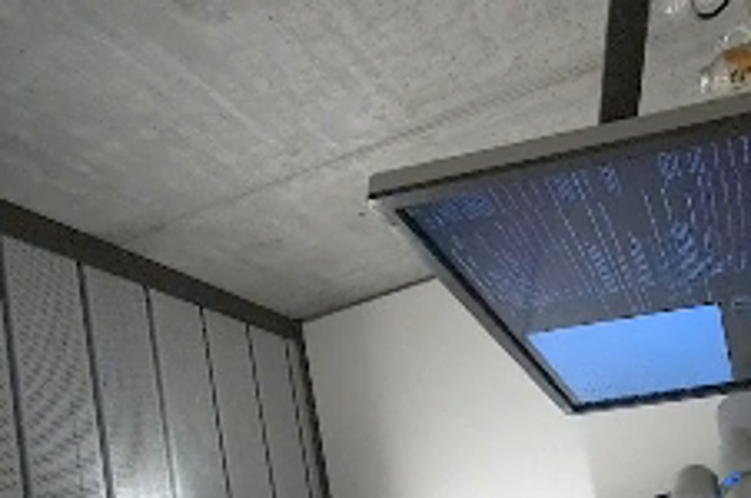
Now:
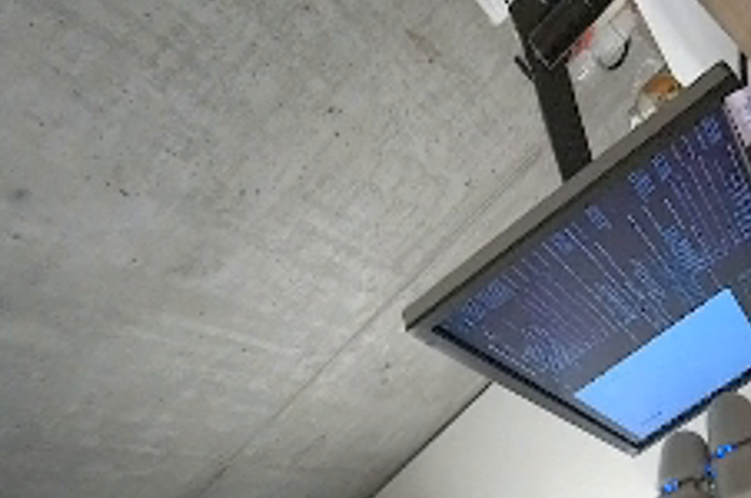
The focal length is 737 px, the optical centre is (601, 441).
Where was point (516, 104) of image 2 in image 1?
[593, 3]
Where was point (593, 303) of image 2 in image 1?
[576, 259]
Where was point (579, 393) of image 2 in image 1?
[534, 336]
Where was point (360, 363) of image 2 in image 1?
[341, 186]
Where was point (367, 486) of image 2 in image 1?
[308, 307]
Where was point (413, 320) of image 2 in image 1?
[384, 190]
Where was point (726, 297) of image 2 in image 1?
[712, 311]
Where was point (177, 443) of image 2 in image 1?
[120, 178]
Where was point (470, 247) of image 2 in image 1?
[495, 125]
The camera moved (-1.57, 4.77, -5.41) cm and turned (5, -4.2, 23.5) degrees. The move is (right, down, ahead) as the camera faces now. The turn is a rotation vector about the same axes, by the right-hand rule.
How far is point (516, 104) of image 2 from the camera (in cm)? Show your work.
In image 1: (593, 3)
Lens distortion: small, but non-square pixels can throw off triangulation
Estimated depth ≈ 158.3 cm
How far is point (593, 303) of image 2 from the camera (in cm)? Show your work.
In image 1: (576, 259)
Lens distortion: small, but non-square pixels can throw off triangulation
Estimated depth ≈ 82.4 cm
